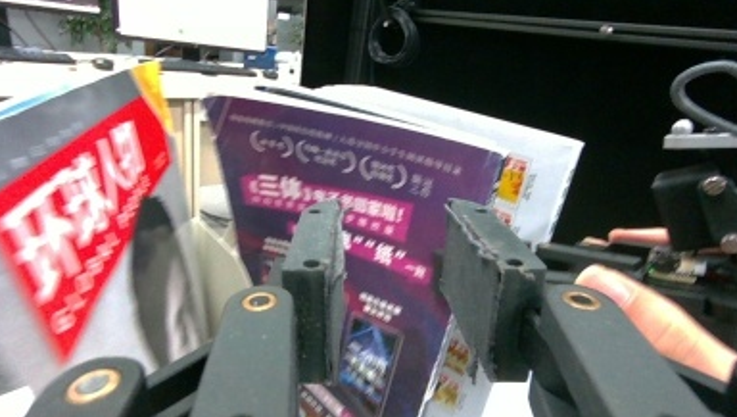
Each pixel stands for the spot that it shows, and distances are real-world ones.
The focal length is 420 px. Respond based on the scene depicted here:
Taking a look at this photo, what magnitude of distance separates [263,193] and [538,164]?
0.180 m

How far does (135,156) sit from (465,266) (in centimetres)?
17.4

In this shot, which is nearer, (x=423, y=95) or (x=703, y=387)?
(x=703, y=387)

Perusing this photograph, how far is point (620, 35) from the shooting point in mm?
921

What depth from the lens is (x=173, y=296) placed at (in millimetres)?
232

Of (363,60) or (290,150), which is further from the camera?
(363,60)

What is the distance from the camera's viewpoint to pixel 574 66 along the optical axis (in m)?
1.011

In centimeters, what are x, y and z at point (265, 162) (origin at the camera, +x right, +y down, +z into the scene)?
(-6.8, -3.1, 27.4)

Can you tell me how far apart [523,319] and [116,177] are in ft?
0.582

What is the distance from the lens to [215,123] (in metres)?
0.273

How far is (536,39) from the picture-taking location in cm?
105.7

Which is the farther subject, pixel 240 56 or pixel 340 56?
pixel 240 56

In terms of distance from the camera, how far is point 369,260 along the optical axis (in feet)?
0.844

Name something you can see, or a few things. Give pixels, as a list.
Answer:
- red-titled magazine [70,223]

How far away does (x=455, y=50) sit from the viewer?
1.209 metres

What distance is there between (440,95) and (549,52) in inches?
12.98

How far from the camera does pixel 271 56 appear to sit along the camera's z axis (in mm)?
1984

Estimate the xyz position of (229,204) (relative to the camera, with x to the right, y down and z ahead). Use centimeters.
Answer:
(-10.4, -0.3, 31.0)
